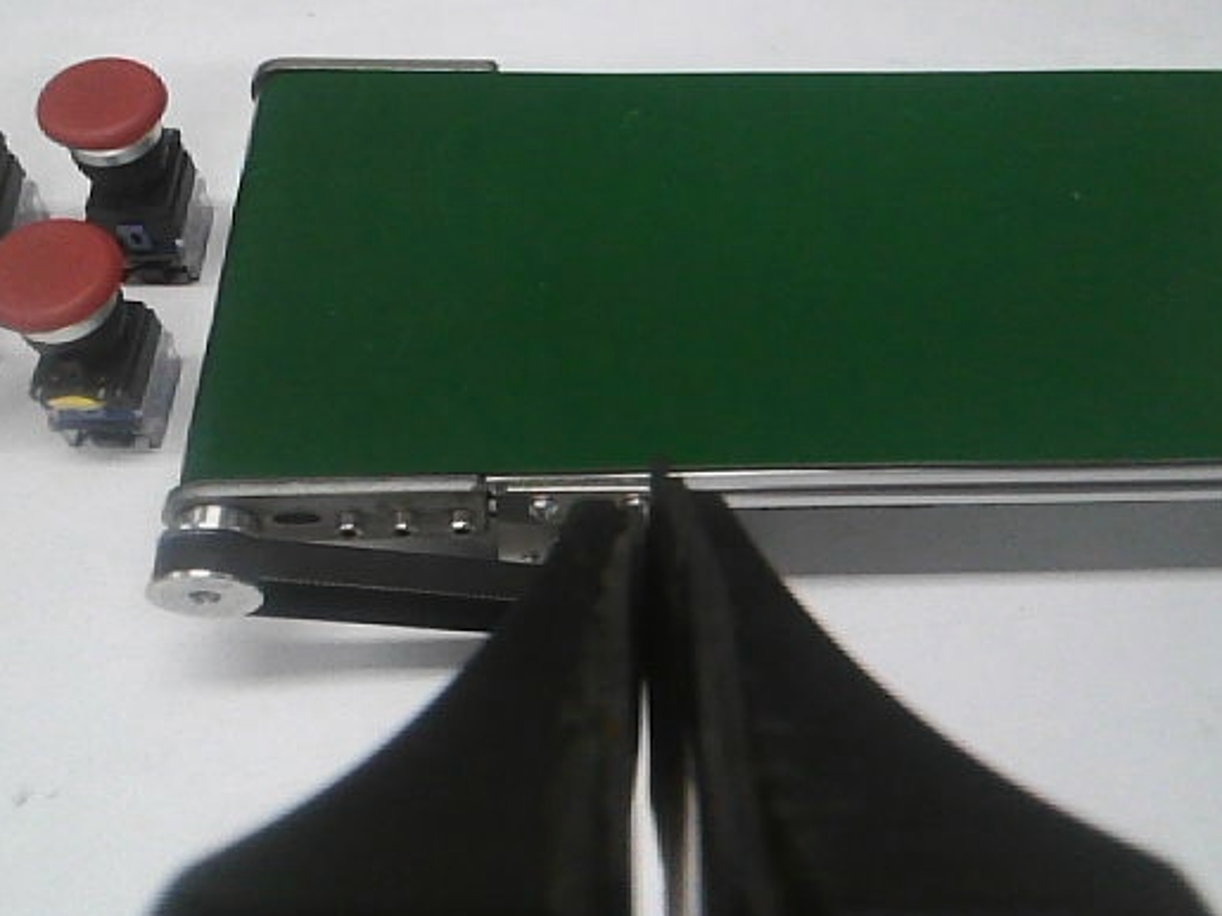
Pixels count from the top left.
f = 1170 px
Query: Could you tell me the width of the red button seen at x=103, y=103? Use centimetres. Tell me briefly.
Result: About 3.8 cm, judging by the image.
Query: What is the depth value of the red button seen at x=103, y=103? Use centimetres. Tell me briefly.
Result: The camera is 36.9 cm from the red button seen at x=103, y=103.
